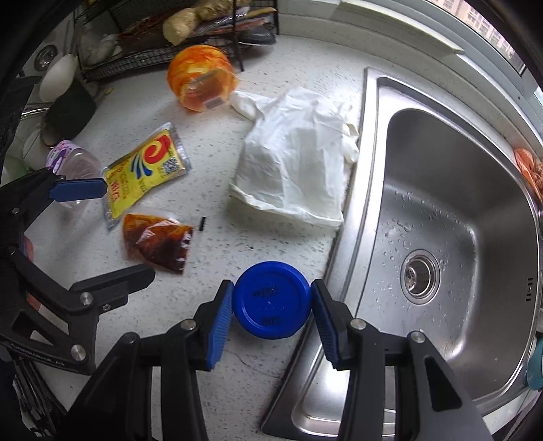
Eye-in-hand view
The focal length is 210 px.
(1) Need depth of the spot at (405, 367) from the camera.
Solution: around 2.0 in
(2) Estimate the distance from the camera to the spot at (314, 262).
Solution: around 5.2 in
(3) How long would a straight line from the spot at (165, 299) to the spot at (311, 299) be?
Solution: around 4.0 in
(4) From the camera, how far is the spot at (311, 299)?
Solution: around 3.9 in
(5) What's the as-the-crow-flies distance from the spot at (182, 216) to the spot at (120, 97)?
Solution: around 10.4 in
